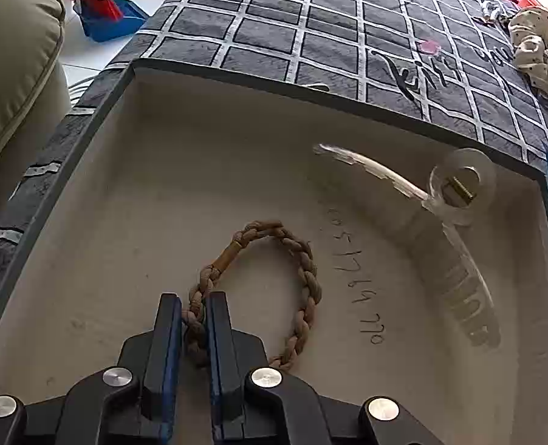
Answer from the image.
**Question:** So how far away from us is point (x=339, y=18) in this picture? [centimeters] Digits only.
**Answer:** 24.9

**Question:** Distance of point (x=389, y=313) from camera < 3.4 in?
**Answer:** No

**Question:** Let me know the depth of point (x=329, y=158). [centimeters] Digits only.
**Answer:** 15.3

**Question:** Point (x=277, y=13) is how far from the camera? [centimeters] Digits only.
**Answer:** 23.9

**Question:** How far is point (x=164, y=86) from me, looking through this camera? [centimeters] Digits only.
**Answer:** 15.0

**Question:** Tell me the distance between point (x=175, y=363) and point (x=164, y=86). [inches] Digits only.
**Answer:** 4.6

